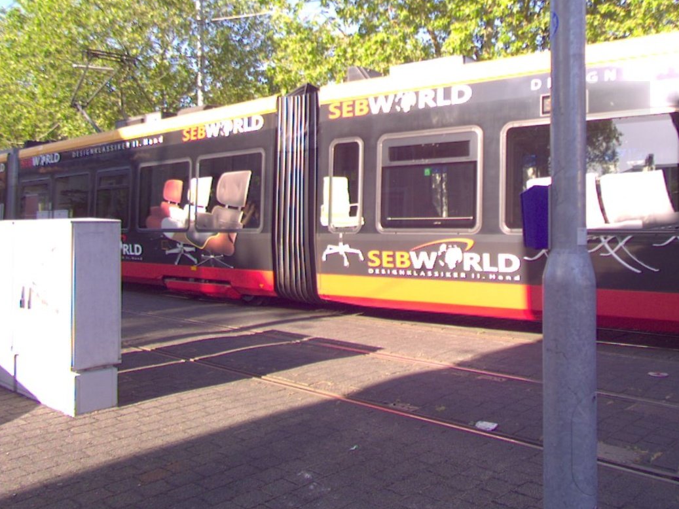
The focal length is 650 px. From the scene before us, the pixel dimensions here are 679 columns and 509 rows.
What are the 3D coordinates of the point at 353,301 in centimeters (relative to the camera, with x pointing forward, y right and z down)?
(898, 21, 63)

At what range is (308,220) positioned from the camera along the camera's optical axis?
9.50 m

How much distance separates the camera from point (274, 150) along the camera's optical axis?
983 centimetres

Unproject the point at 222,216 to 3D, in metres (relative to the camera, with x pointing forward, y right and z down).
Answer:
(10.90, -1.89, -0.62)

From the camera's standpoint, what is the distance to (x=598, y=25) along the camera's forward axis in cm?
182

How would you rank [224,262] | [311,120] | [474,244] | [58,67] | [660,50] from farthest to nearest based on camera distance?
[58,67]
[224,262]
[311,120]
[474,244]
[660,50]

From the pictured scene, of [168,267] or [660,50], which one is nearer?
[660,50]

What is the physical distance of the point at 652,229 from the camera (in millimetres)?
6441

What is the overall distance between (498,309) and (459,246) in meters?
0.85

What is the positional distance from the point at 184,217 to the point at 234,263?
1620mm

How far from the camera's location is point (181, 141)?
38.4ft

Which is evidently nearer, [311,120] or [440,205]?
[311,120]

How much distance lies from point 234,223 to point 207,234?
747 millimetres

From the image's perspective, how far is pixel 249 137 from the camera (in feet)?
34.4

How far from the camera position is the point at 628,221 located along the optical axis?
21.5 feet

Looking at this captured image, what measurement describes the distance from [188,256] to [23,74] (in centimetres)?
2633

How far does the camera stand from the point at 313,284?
9.54 metres

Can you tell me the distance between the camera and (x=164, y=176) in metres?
13.4

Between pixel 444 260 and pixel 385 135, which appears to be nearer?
pixel 444 260

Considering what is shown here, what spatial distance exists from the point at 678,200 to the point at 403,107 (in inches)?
140

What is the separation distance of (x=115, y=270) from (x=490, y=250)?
14.0 feet

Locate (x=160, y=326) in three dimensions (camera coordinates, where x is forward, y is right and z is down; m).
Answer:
(9.32, -2.45, 0.95)

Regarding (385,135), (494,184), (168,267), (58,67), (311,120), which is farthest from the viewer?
(58,67)
